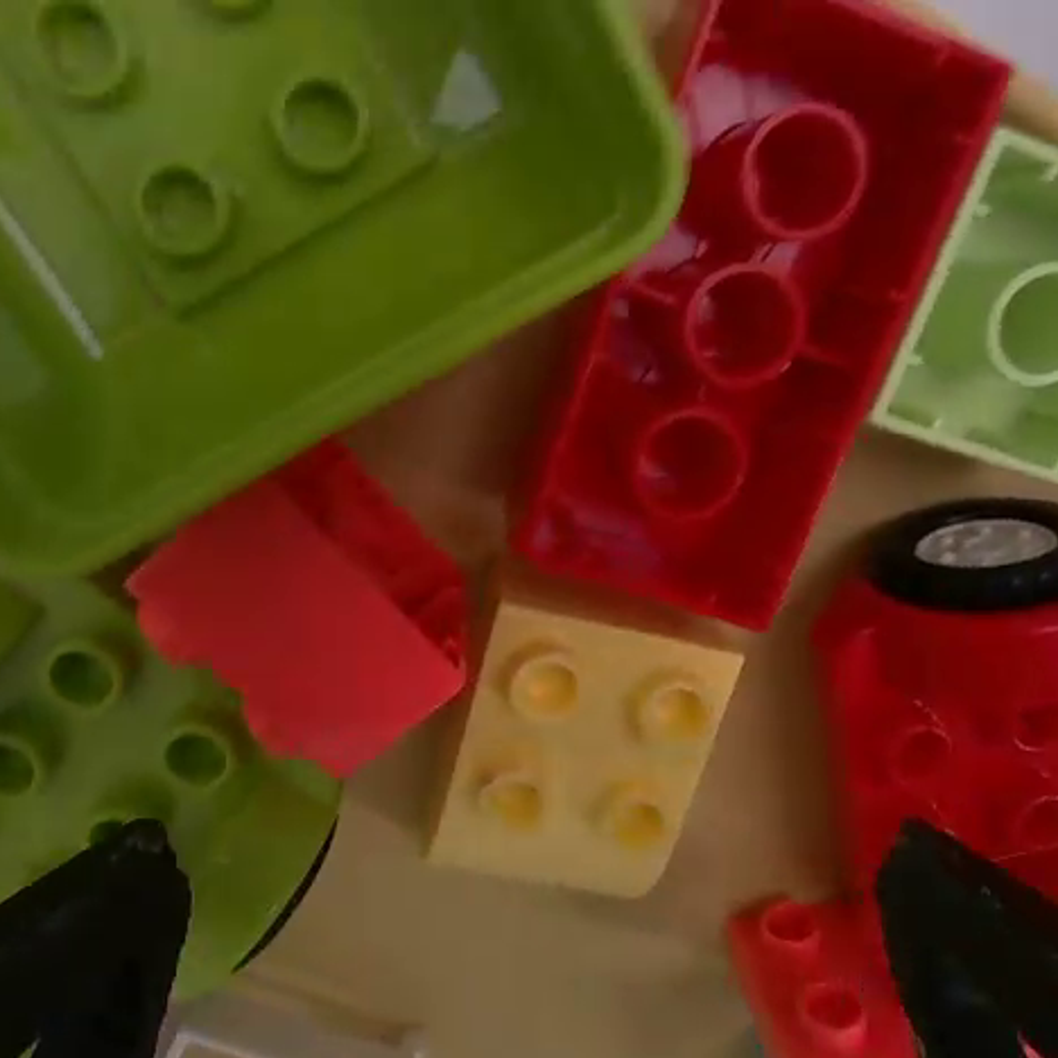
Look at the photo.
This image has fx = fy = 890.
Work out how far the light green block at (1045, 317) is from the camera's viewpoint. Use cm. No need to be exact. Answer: I'd say 10 centimeters.
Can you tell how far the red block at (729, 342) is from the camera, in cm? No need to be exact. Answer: Roughly 10 centimeters from the viewpoint.
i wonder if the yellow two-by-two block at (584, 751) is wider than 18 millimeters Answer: Yes.
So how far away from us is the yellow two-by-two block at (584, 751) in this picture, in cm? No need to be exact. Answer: 12 centimeters or so.
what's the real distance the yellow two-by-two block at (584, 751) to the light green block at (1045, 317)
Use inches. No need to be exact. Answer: It comes to 3 inches.
